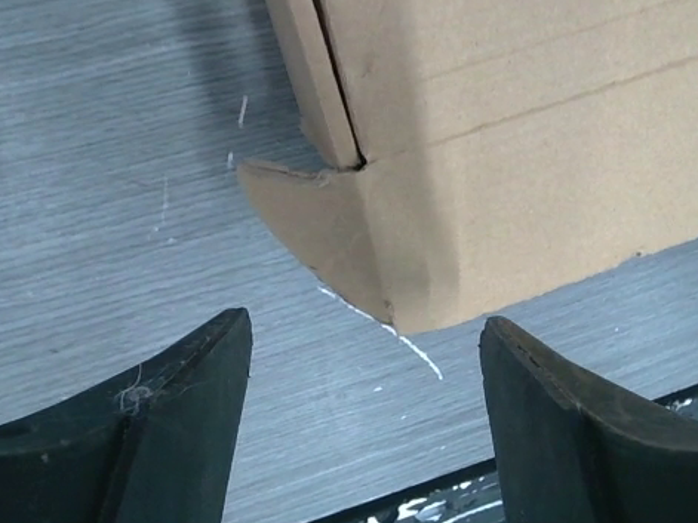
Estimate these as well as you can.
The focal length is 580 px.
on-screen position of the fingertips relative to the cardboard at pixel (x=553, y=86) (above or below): below
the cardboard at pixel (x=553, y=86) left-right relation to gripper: right
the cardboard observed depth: 14.7 cm
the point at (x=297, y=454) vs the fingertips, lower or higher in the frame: lower
